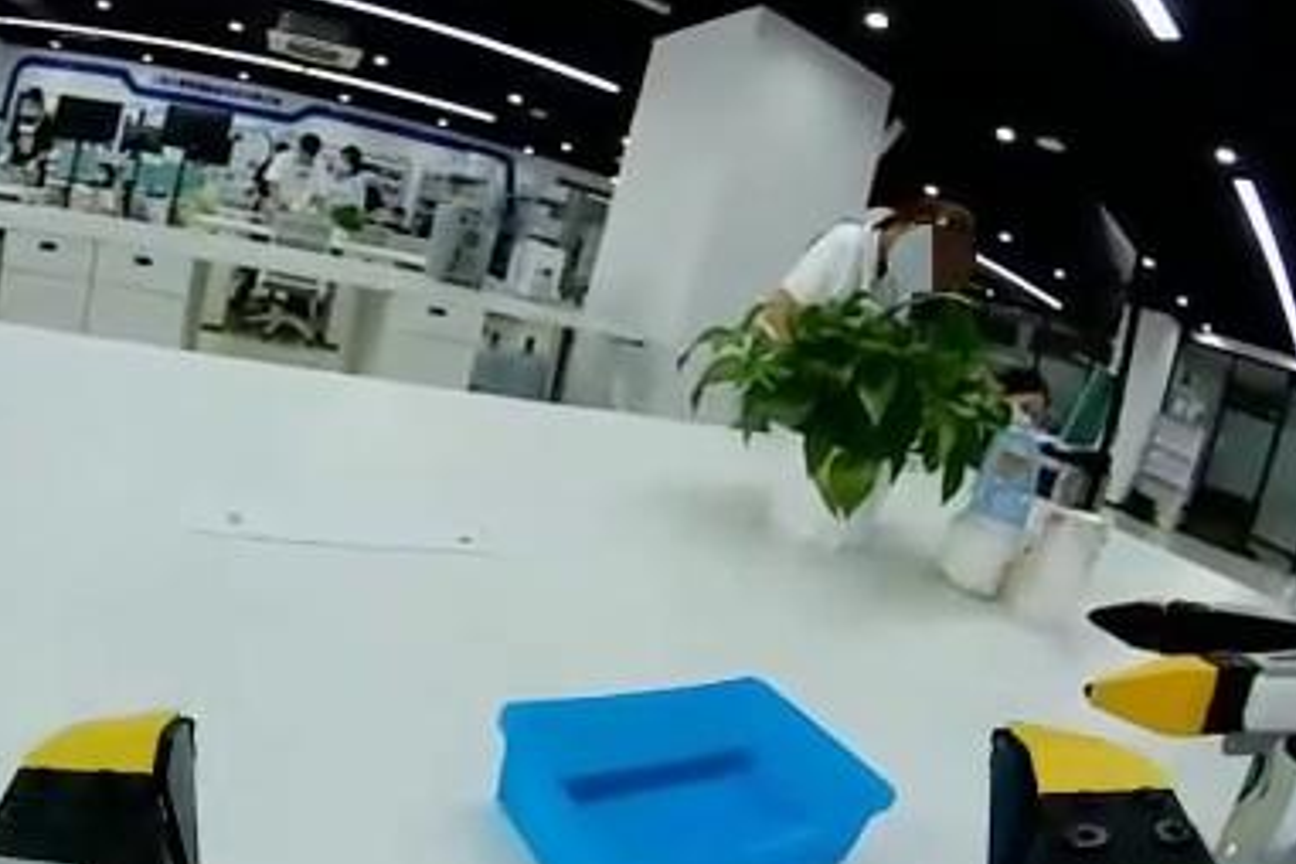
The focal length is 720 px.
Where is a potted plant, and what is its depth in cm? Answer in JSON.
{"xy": [882, 386], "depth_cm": 70.7}
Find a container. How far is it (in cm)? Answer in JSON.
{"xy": [665, 807], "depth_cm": 32.5}
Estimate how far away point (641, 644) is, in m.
0.502
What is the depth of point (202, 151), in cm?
456.8
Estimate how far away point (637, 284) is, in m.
3.510
